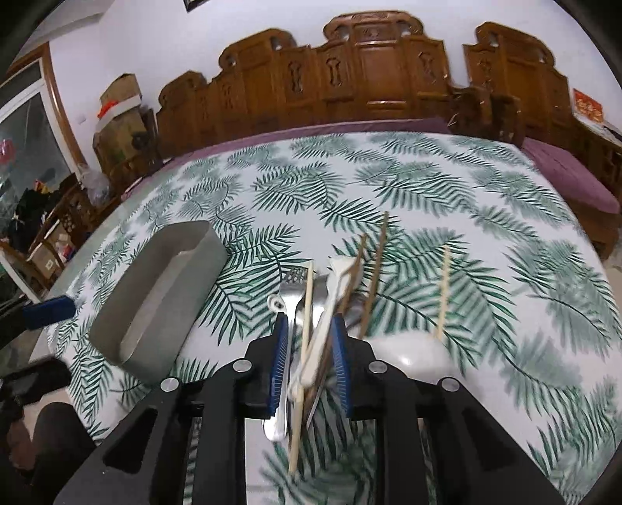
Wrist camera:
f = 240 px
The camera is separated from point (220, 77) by 1.140 meters.
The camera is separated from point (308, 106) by 1.110 meters.
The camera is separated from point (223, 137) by 1.387 meters.
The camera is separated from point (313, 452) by 0.134 meters.
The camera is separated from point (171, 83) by 1.229 meters.
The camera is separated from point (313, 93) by 1.062 meters.
